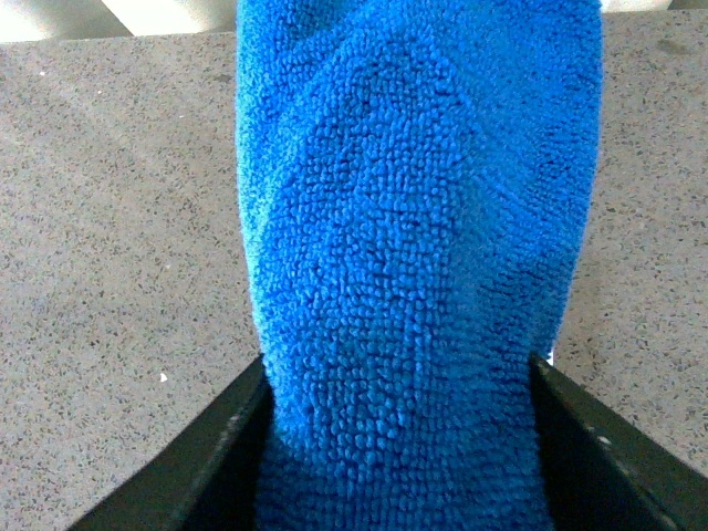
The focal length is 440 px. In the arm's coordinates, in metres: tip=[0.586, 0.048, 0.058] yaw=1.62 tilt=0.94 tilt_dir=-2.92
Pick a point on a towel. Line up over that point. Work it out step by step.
Towel: pixel (409, 221)
Spot straight below the gripper: (392, 364)
Gap right in the image ≈ 0.008 m
Gap up in the image ≈ 0.017 m
Image right, in the arm's axes = (cos(yaw), sin(yaw)) = (cos(1.62), sin(1.62)) = (-0.049, 0.999)
Image up, in the arm's axes = (-sin(yaw), cos(yaw)) = (-0.999, -0.049)
Move = gap right × image right + gap up × image up = 0.008 × (-0.049, 0.999) + 0.017 × (-0.999, -0.049) = (-0.017, 0.007) m
New position = tip + move = (0.586, 0.048) + (-0.017, 0.007) = (0.569, 0.055) m
Distance to move = √((-0.017)² + 0.007²) = 0.018 m
Lined up before moving (within 0.02 m)? 0.018 < 0.02, so yes
